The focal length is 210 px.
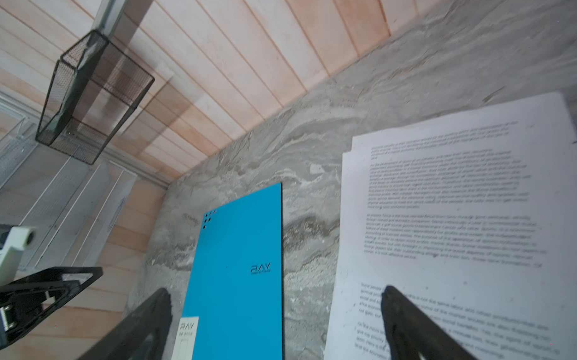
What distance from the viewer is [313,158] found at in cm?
40.2

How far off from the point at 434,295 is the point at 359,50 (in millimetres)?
454

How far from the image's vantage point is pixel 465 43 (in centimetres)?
31.7

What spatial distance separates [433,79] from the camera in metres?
0.322

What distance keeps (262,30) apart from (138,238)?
79.0cm

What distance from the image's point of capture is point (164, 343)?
0.084 m

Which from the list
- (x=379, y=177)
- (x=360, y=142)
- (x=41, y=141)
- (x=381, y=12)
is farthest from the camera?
(x=41, y=141)

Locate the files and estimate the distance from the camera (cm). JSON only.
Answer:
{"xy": [460, 222], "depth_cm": 23.0}

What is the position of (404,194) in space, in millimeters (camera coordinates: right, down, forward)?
(144, 17, 275)

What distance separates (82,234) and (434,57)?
0.930 metres

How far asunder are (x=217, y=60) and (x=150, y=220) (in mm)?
656

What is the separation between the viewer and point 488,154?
242 millimetres

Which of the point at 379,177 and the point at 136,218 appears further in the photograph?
the point at 136,218

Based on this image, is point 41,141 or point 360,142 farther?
point 41,141

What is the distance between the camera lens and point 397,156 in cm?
30.3

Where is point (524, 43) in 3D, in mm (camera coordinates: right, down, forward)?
(278, -151, 271)

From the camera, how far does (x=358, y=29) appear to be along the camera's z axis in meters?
0.445

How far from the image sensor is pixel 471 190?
237mm
